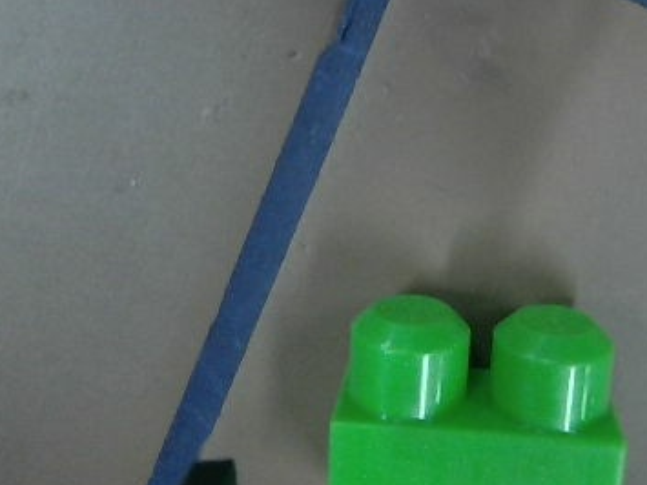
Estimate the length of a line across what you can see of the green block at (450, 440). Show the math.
Actual span ≈ 6.2 cm
Edge pixels: (330, 431), (624, 454)
Span in pixels = sqrt((624 - 330)^2 + (454 - 431)^2) = 295 px
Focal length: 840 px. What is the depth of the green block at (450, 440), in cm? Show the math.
Distance = focal length * actual span / span in pixels = 840 * 6.2 / 295 = 17.7 cm
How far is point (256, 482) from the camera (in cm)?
21.7
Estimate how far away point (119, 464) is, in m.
0.22
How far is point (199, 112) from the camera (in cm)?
19.4
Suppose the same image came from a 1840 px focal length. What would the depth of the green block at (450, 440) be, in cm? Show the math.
Distance = focal length * actual span / span in pixels = 1840 * 6.2 / 295 = 38.7 cm
